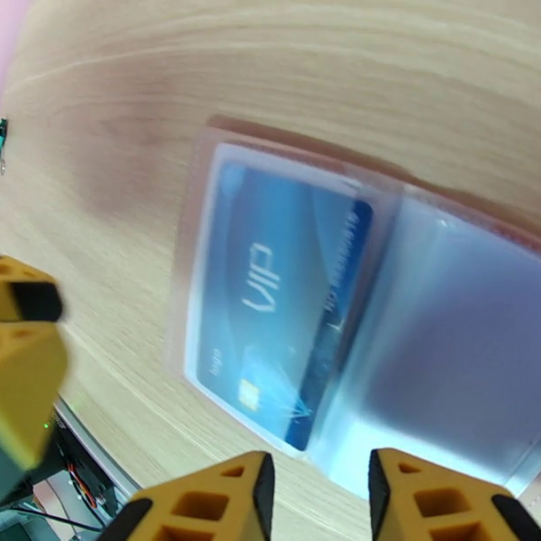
How far forward, along the gripper's axis, is the card holder at pixel (483, 353) from the tips of the jaws? 0.017 m.
In the image from the wrist camera, what shift lines the gripper up on the card holder at pixel (483, 353)? Right 0.044 m / up 0.023 m.
